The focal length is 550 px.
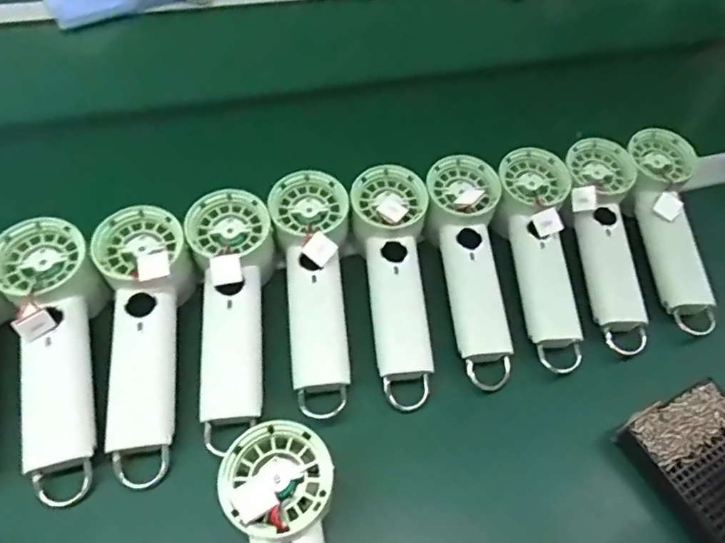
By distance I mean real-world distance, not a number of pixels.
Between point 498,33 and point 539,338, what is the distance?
1.987ft

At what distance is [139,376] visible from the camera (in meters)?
0.387

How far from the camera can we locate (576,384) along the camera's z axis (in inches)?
16.44

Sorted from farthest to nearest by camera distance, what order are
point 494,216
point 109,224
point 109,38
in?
point 109,38 > point 494,216 > point 109,224

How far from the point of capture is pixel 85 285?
16.48 inches

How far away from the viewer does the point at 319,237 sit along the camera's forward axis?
429 millimetres

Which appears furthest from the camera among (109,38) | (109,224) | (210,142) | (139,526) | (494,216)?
(210,142)

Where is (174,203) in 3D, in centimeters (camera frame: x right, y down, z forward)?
(-31.4, -11.4, 94.9)

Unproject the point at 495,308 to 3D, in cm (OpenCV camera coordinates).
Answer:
(10.6, 3.0, 43.0)

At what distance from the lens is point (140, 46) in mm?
791

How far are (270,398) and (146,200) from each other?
66.8cm

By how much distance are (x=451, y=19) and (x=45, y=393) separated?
739mm

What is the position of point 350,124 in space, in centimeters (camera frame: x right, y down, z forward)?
(-1.6, -20.3, 76.9)

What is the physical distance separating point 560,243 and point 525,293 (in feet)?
0.178

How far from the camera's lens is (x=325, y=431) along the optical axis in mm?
394

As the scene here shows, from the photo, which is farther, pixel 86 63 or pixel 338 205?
pixel 86 63

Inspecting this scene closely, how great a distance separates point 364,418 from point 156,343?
0.519 feet

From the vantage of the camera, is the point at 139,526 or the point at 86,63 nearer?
the point at 139,526

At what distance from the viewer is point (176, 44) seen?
0.793m

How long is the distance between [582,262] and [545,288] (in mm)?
49

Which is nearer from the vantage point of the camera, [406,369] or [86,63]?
[406,369]

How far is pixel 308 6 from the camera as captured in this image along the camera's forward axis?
76.8cm

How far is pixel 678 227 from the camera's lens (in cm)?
47.0
